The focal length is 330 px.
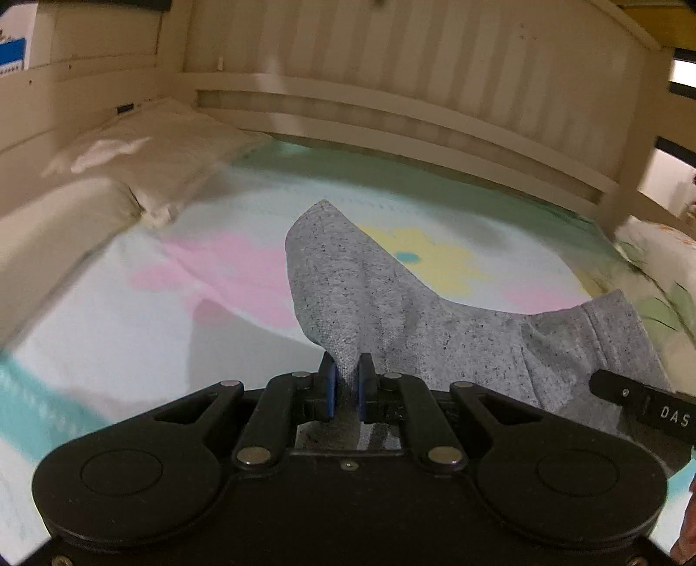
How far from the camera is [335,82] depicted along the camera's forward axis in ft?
3.03

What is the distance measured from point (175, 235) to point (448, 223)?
0.65 m

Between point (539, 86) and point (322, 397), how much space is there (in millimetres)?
1267

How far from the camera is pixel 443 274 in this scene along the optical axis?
0.61m

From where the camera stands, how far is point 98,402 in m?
0.27

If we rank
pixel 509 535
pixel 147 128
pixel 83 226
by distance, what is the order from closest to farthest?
1. pixel 509 535
2. pixel 83 226
3. pixel 147 128

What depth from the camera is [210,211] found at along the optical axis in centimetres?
65.1

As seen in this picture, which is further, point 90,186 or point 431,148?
point 431,148

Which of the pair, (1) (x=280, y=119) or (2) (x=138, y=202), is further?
(1) (x=280, y=119)

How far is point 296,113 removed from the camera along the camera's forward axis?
1.01 metres

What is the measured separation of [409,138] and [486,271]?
0.61m

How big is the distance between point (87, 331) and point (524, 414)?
482mm

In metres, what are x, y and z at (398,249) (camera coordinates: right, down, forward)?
(0.097, -0.092, 0.648)

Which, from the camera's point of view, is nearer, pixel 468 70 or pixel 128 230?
pixel 128 230

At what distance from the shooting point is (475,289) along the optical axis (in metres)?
0.59

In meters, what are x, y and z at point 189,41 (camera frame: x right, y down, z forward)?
(-0.627, -0.988, 0.859)

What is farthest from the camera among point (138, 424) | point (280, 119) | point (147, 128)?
point (280, 119)

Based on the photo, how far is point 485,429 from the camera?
0.07 meters

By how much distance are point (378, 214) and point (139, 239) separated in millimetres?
538

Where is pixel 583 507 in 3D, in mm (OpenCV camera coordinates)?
(43, 39, 38)

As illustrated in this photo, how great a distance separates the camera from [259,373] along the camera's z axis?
36.6 centimetres

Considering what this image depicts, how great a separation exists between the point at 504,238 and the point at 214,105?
1113 millimetres

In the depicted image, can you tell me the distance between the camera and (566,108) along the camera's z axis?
2.792ft
